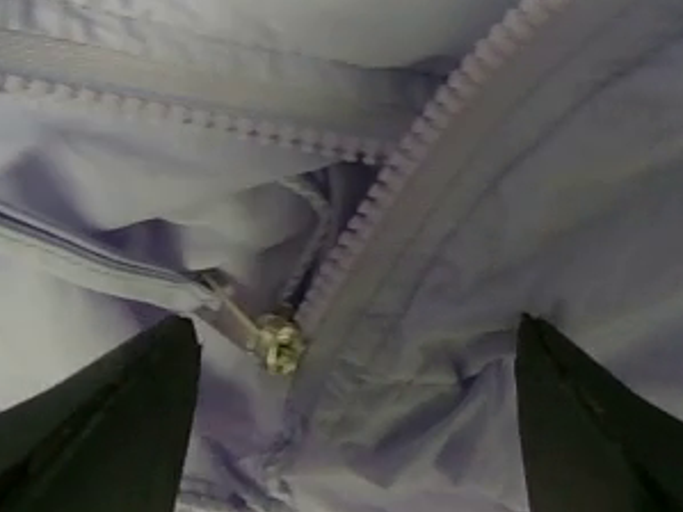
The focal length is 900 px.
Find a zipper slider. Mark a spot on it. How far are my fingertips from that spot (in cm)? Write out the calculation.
Where the fingertips would meet: pixel (355, 342), depth ~ 14.9 cm
Zipper slider: pixel (272, 341), depth ~ 16.3 cm
Ahead = object depth - fingertip depth = 16.3 - 14.9 = 1.4 cm
Right of the fingertips ~ -1.6 cm
Down from the fingertips ~ 0.1 cm
Straight-line distance = sqrt(ahead**2 + right**2 + down**2) = sqrt(1.4**2 + (-1.6)**2 + 0.1**2) = 2.1 cm
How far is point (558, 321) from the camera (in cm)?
15.9
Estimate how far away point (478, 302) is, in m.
0.16
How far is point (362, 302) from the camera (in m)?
0.16
